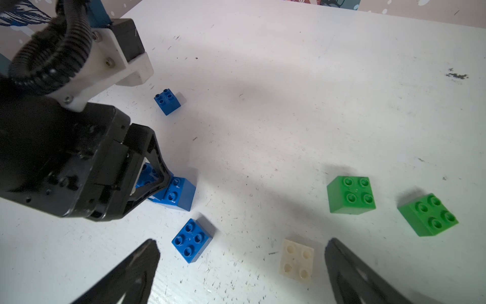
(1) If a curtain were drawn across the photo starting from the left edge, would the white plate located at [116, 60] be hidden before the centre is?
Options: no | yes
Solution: yes
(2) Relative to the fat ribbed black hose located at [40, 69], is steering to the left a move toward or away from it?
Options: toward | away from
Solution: toward
